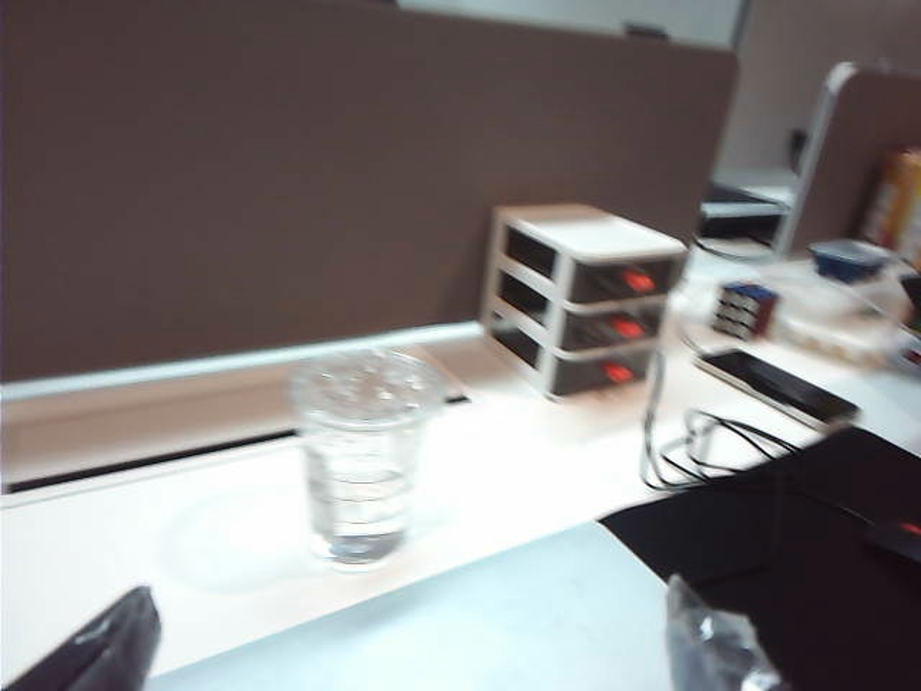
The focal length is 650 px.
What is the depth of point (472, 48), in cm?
60.9
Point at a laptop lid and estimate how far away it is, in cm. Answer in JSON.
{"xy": [477, 619], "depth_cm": 36.5}
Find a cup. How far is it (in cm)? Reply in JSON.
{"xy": [360, 452], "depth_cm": 37.0}
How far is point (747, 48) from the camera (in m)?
1.118
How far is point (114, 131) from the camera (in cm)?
50.4
